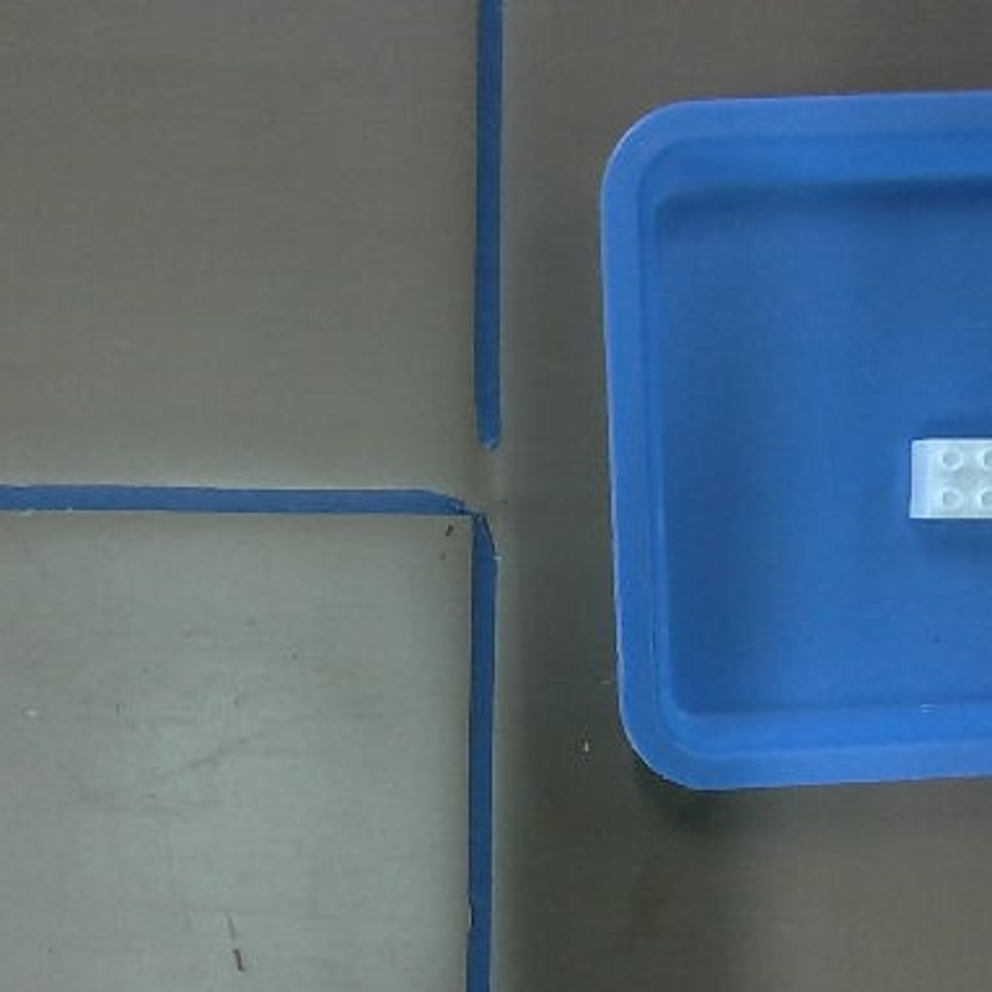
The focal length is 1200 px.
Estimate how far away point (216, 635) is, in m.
0.50
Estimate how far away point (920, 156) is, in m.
0.48
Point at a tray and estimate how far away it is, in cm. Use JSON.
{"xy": [850, 278], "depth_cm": 49.4}
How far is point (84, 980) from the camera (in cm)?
51.4
